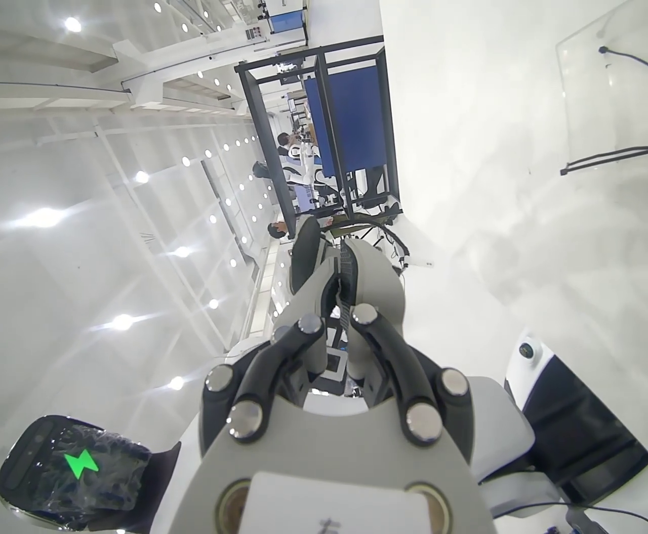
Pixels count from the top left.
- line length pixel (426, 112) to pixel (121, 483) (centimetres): 81.0
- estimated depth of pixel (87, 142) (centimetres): 295.1
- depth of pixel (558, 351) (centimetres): 25.9
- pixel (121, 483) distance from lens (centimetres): 33.6
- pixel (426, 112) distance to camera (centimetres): 43.2
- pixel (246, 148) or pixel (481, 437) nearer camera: pixel (481, 437)
